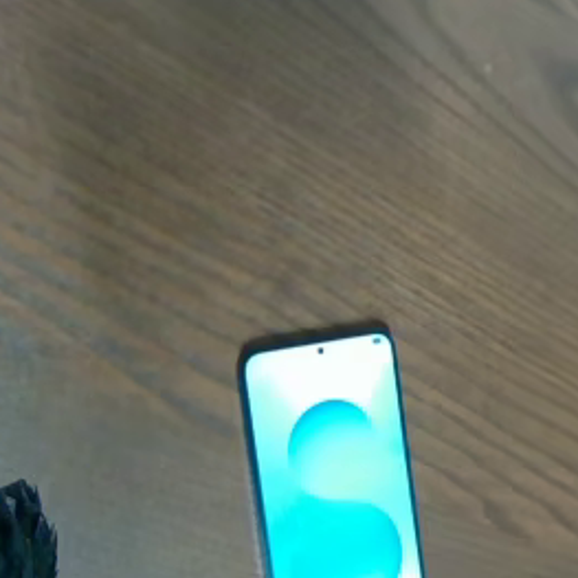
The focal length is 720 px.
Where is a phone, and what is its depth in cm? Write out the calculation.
Location: (319, 379)
Opposite edges: (259, 519), (414, 499)
Size in the image = √((414 − 259)² + (519 − 499)²) = 156 px
Real size ≈ 7.5 cm
Distance from the camera = focal length × real size / size in the image = 720 × 7.5 / 156 = 34.6 cm
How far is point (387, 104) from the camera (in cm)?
35.5
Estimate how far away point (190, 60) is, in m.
0.310
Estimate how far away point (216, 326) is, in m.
0.310
